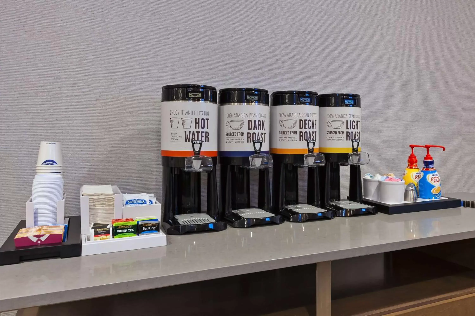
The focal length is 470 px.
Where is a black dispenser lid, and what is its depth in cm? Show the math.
Position in the image: (189, 93)
Edges: (161, 92), (216, 94)
Apparent size = √((216 − 161)² + (94 − 92)²) = 55 px
True size ≈ 21.2 cm
Depth = focal length × true size ÷ apparent size = 470 × 21.2 ÷ 55 = 181.2 cm
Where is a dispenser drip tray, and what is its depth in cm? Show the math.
Position in the image: (193, 224)
Edges: (164, 225), (225, 222)
Apparent size = √((225 − 164)² + (225 − 222)²) = 61 px
True size ≈ 23.4 cm
Depth = focal length × true size ÷ apparent size = 470 × 23.4 ÷ 61 = 180.3 cm
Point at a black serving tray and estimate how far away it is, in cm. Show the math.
Position in the image: (414, 206)
Edges: (363, 202), (460, 204)
Apparent size = √((460 − 363)² + (204 − 202)²) = 97 px
True size ≈ 44.2 cm
Depth = focal length × true size ÷ apparent size = 470 × 44.2 ÷ 97 = 214.2 cm
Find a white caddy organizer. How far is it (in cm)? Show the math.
Position in the image: (124, 241)
Edges: (81, 230), (161, 226)
Apparent size = √((161 − 81)² + (230 − 226)²) = 80 px
True size ≈ 27.7 cm
Depth = focal length × true size ÷ apparent size = 470 × 27.7 ÷ 80 = 162.7 cm
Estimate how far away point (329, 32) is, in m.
2.460
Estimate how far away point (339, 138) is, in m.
2.112
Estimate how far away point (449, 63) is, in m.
2.822
